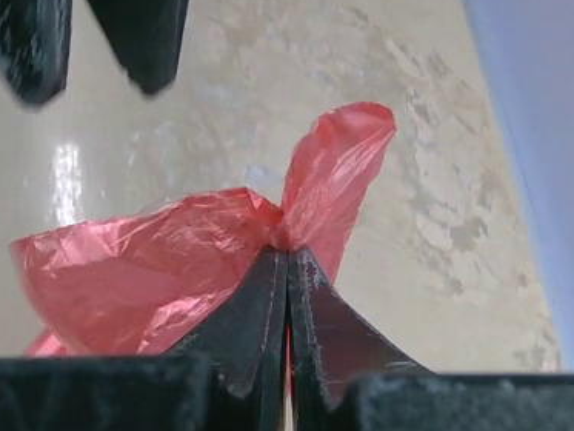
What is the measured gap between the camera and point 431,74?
0.61 meters

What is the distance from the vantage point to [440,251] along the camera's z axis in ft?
1.77

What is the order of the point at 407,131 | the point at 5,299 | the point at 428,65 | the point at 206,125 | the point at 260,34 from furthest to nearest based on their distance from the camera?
the point at 428,65, the point at 407,131, the point at 260,34, the point at 206,125, the point at 5,299

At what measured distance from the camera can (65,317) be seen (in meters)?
0.14

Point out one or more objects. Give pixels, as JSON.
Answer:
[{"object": "film", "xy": [151, 276]}]

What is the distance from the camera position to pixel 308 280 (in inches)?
4.57

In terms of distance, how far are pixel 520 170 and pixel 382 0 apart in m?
0.23

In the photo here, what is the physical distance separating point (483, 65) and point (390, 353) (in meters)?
0.62

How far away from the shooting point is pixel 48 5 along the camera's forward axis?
13.7 cm

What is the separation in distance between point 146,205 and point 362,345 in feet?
1.22

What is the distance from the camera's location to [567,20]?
0.59 m

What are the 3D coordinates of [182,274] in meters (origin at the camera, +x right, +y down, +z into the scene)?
(-0.025, 0.014, 0.147)

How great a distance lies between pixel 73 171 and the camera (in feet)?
1.39

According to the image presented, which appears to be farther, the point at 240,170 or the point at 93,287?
the point at 240,170

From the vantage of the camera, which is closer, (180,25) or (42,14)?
(42,14)

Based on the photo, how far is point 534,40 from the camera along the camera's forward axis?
2.060 feet

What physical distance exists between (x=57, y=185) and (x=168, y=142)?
0.09m

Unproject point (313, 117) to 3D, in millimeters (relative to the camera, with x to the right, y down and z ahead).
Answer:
(23, -86, 526)
